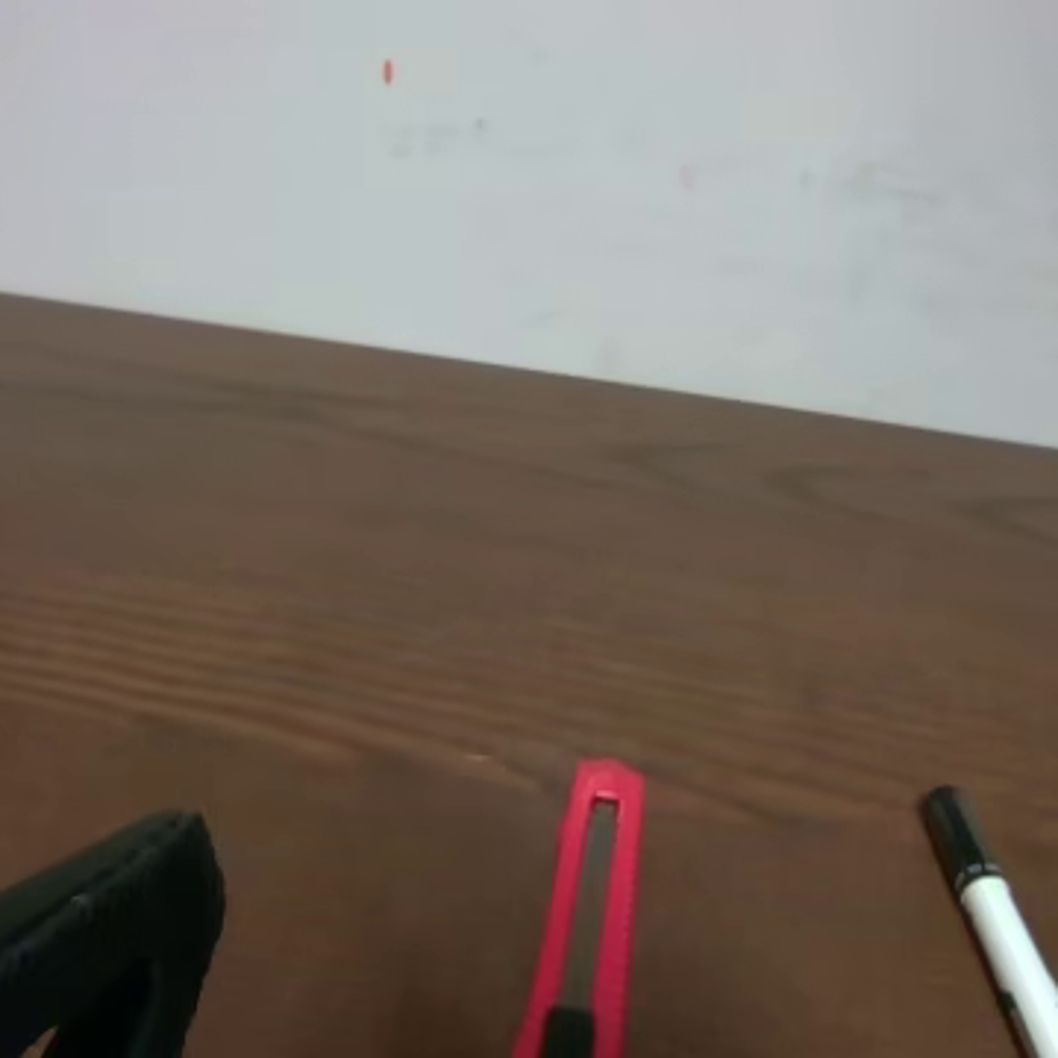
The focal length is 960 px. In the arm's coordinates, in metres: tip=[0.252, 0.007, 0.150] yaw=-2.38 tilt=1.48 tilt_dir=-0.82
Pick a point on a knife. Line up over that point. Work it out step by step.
Knife: at (592, 900)
Going straight down, the gripper lands: below the picture
Error right in the picture ≈ 0.003 m
Error up in the picture ≈ 0.122 m
Picture right, in the arm's axes = (cos(yaw), sin(yaw)) = (cos(-2.38), sin(-2.38)) = (-0.724, -0.690)
Picture up, in the arm's axes = (-sin(yaw), cos(yaw)) = (0.690, -0.724)
Move = error right · picture right + error up · picture up = 0.003 · (-0.724, -0.690) + 0.122 · (0.690, -0.724) = (0.082, -0.090) m
Target = tip + move = (0.252, 0.007) + (0.082, -0.090) = (0.334, -0.083) m
Length of the move = √(0.082² + (-0.090)²) = 0.122 m
Lined up before moving (within 0.02 m)? 0.122 ≥ 0.02, so no
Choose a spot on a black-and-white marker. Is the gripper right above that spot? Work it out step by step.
Black-and-white marker: at (997, 941)
Going straight down, the gripper lands: below the picture
Error right in the picture ≈ 0.122 m
Error up in the picture ≈ 0.112 m
Picture right, in the arm's axes = (cos(yaw), sin(yaw)) = (cos(-2.38), sin(-2.38)) = (-0.724, -0.690)
Picture up, in the arm's axes = (-sin(yaw), cos(yaw)) = (0.690, -0.724)
Move = error right · picture right + error up · picture up = 0.122 · (-0.724, -0.690) + 0.112 · (0.690, -0.724) = (-0.011, -0.165) m
Target = tip + move = (0.252, 0.007) + (-0.011, -0.165) = (0.241, -0.158) m
Length of the move = √((-0.011)² + (-0.165)²) = 0.165 m
Lined up (within 0.02 m)? 0.165 ≥ 0.02, so no
